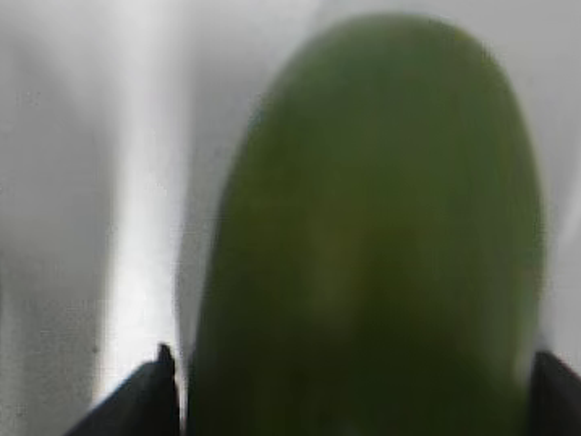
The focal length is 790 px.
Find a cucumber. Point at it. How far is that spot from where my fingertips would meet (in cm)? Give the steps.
Where the fingertips would meet: at (347, 411), depth ≈ 12.1 cm
Cucumber: at (374, 289), depth ≈ 9.4 cm
Ahead = object depth - fingertip depth = 9.4 - 12.1 = -2.7 cm
Right of the fingertips ≈ 0.3 cm
Down from the fingertips ≈ -2.0 cm
Total distance = √(ahead² + right² + down²) = √((-2.7)² + 0.3² + (-2.0)²) = 3.4 cm
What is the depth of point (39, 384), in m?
0.143
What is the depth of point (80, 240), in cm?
12.9
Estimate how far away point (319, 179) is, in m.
0.096
